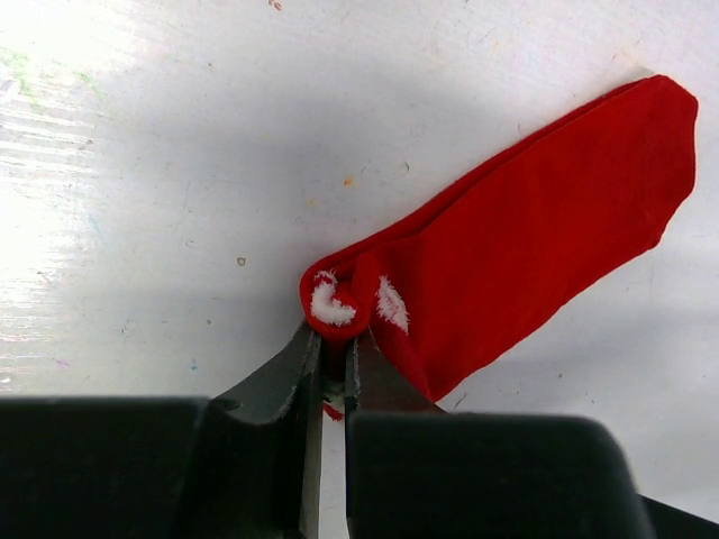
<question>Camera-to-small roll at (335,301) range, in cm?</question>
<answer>Around 13.8 centimetres</answer>
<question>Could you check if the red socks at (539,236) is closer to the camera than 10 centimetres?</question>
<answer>No</answer>
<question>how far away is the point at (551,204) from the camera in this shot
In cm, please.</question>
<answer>Around 17.7 centimetres</answer>
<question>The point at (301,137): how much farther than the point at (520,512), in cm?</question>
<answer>Around 10.6 centimetres</answer>
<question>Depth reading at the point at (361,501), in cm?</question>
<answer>Around 3.1 centimetres</answer>
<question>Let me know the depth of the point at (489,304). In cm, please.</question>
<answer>Around 17.8 centimetres</answer>
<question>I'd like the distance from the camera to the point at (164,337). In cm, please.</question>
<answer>Around 14.0 centimetres</answer>
